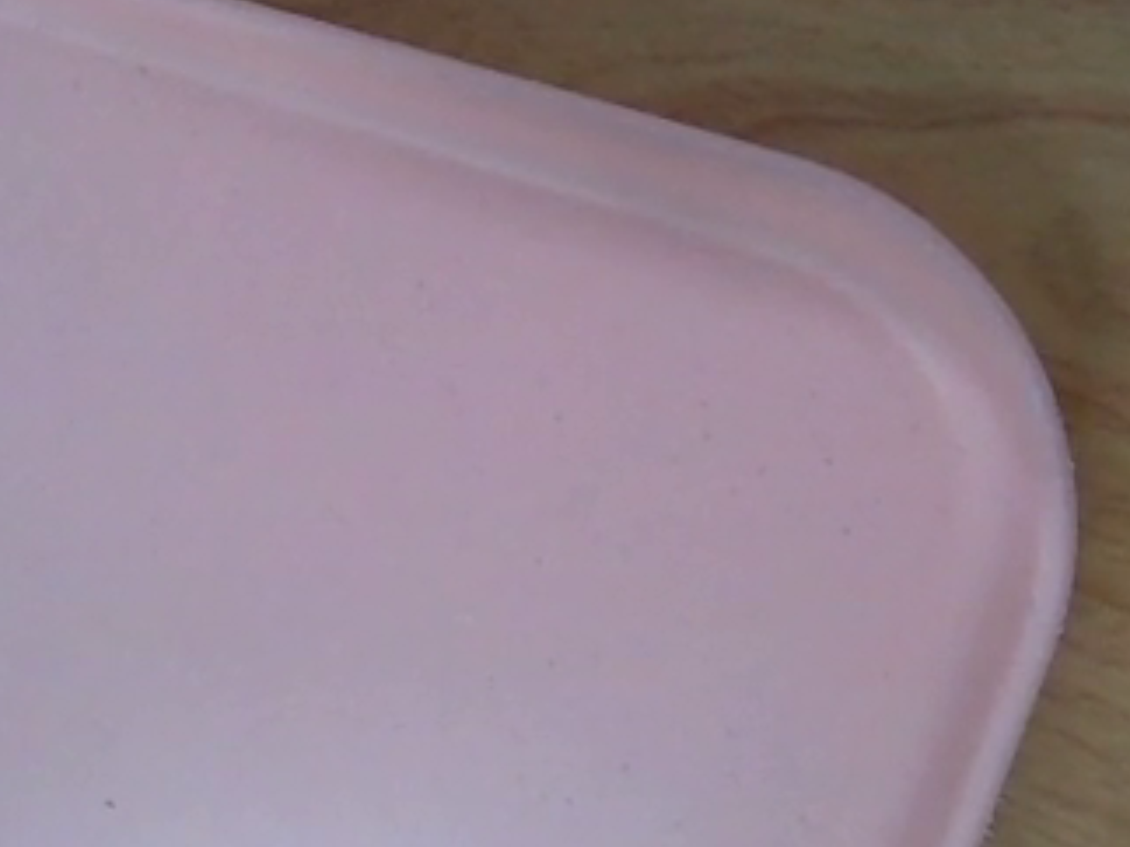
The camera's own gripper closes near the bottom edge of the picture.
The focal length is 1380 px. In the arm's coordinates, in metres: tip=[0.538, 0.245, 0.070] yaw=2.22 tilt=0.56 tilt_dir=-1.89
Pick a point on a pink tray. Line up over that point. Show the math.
Pink tray: pixel (390, 551)
Spot straight below the gripper: (679, 673)
Gap right in the picture ≈ -0.033 m
Gap up in the picture ≈ 0.011 m
Picture right, in the arm's axes = (cos(yaw), sin(yaw)) = (cos(2.22), sin(2.22)) = (-0.605, 0.797)
Picture up, in the arm's axes = (-sin(yaw), cos(yaw)) = (-0.797, -0.605)
Move = gap right · picture right + gap up · picture up = -0.033 · (-0.605, 0.797) + 0.011 · (-0.797, -0.605) = (0.011, -0.033) m
New position = tip + move = (0.538, 0.245) + (0.011, -0.033) = (0.549, 0.212) m
Length of the move = √(0.011² + (-0.033)²) = 0.035 m
Already lined up (within 0.02 m)? 0.035 ≥ 0.02, so no
